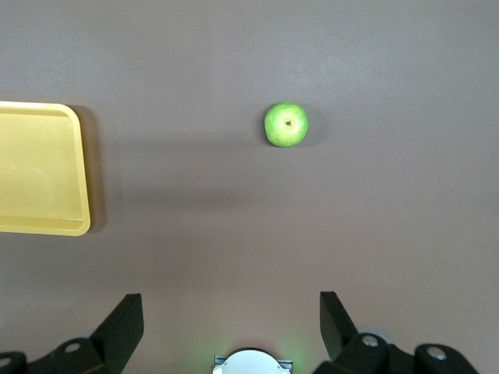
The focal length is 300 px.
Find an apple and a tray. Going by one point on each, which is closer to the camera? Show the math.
Apple: pixel (286, 121), depth ≈ 49.6 cm
Tray: pixel (44, 198), depth ≈ 62.6 cm
Comparison: 49.6 < 62.6
Answer: apple
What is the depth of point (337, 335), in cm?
11.8
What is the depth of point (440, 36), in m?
0.505
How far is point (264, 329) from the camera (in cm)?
69.0
